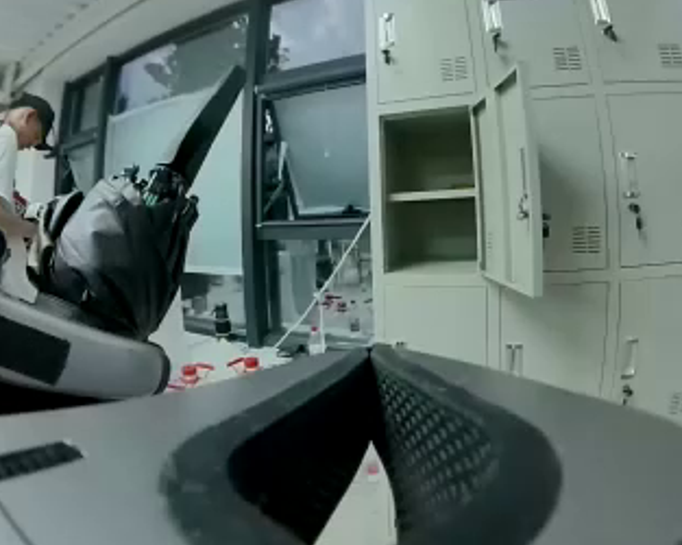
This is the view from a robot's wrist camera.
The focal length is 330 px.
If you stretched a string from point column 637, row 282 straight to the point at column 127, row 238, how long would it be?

90.4 centimeters

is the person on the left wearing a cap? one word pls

Yes

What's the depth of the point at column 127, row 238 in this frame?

16.5 centimeters

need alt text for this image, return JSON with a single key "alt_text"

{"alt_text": "Wide-angle view past dark gripper jaws of pale metal lockers, windows, a dark bag and a person at the left edge"}

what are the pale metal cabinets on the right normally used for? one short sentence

They're lockers for securely storing personal belongings.

